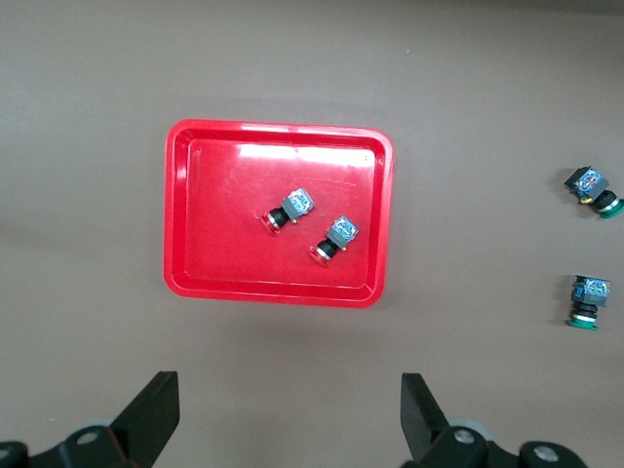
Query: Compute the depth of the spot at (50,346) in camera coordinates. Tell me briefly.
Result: In this image, the depth of the spot at (50,346) is roughly 61.4cm.
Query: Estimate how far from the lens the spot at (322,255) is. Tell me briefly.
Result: Along the camera's viewing axis, the spot at (322,255) is 55.2cm out.
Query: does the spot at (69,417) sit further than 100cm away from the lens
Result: No
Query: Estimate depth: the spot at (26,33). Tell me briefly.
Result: From the viewpoint of this photo, the spot at (26,33) is 56.2cm away.
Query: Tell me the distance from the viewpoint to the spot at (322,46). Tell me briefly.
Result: In this image, the depth of the spot at (322,46) is roughly 55.3cm.
